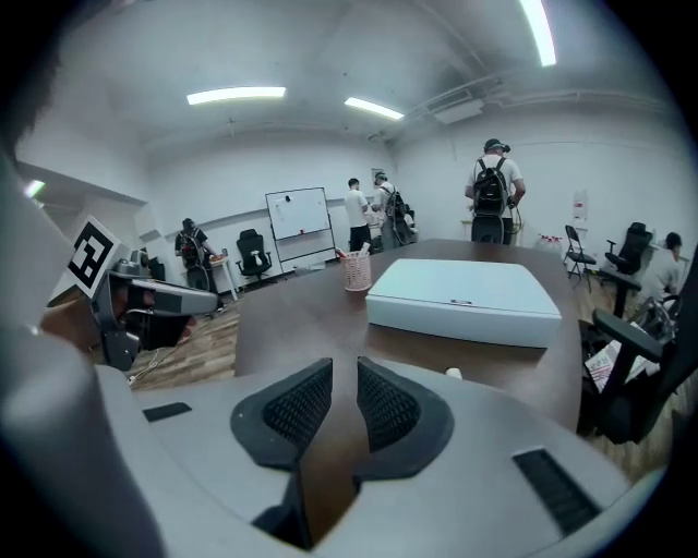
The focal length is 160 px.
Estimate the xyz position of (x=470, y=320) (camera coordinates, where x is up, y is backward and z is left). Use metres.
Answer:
(-0.068, -0.210, -0.187)

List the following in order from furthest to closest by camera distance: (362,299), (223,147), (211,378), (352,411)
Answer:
(223,147) → (211,378) → (362,299) → (352,411)

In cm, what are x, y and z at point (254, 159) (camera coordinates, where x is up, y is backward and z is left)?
(229.5, -260.9, 181.6)

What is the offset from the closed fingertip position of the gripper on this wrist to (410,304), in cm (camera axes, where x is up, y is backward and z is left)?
(0.6, -15.1, -11.1)

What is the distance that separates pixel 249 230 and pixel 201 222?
3.080 feet

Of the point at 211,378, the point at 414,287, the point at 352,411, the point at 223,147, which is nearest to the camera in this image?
the point at 352,411

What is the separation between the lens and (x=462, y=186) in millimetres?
2874

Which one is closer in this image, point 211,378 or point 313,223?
point 211,378

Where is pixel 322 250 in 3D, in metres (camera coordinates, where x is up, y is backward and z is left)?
(0.577, -3.649, 0.549)

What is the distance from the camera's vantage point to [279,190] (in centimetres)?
300.0

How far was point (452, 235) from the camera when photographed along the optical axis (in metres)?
3.486

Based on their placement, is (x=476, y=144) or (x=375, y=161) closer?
(x=476, y=144)

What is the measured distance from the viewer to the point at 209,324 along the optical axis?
1.886 meters

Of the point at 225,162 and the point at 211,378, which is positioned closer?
the point at 211,378

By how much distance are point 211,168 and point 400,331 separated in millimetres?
3899

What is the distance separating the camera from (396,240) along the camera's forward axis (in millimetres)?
2787

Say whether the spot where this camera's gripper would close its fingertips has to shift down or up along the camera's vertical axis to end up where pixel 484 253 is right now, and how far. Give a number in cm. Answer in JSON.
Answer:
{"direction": "up", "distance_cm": 15.6}

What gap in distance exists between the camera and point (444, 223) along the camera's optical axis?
140.43 inches

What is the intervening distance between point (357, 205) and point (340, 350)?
2866 millimetres

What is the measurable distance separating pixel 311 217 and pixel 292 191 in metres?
0.648

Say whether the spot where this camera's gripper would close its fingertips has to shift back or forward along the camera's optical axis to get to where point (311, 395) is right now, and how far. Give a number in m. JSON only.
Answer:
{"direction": "back", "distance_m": 0.027}

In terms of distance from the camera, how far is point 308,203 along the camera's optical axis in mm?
3186

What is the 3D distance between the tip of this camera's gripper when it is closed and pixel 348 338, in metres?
0.193

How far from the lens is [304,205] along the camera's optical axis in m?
3.165

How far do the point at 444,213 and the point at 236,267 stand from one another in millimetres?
4754

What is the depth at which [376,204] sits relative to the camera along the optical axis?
2.633m

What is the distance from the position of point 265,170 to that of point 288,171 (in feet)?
1.539
